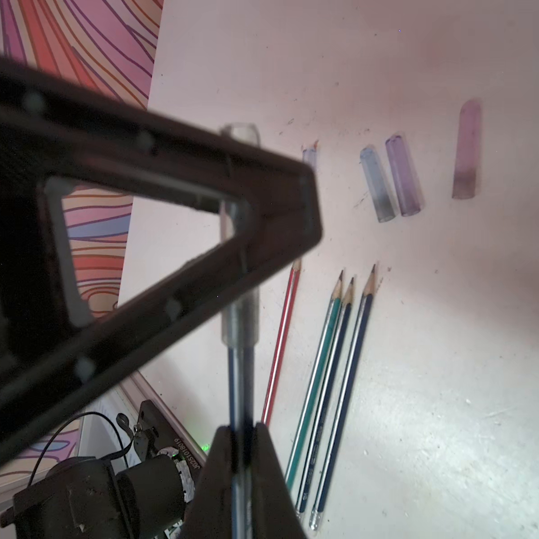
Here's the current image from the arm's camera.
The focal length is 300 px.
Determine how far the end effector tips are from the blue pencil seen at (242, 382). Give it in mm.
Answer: Right now, the blue pencil seen at (242, 382) is 25 mm from the gripper tips.
